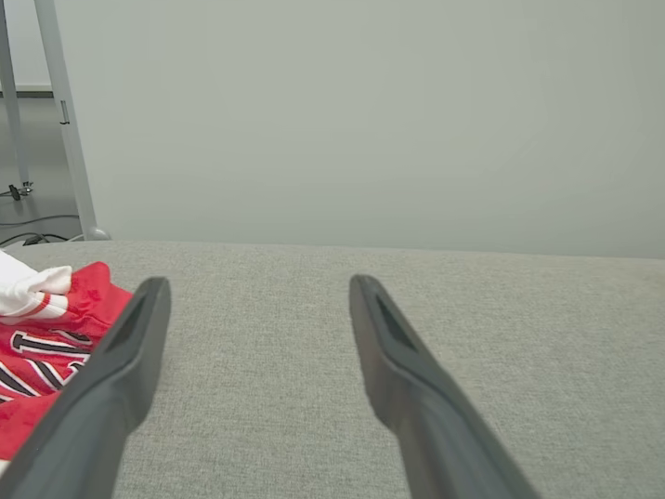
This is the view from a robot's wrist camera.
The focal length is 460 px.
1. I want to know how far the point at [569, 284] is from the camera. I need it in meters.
It's roughly 0.450 m from the lens.
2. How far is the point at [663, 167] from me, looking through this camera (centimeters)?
Somewhere near 69.6 cm.
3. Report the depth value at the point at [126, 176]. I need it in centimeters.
Estimated at 67.3 cm.
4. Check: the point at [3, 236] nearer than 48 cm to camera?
no
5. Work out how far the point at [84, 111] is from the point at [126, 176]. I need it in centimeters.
Around 11.2 cm, point to point.
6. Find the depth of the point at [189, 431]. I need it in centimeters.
25.4 cm or so.
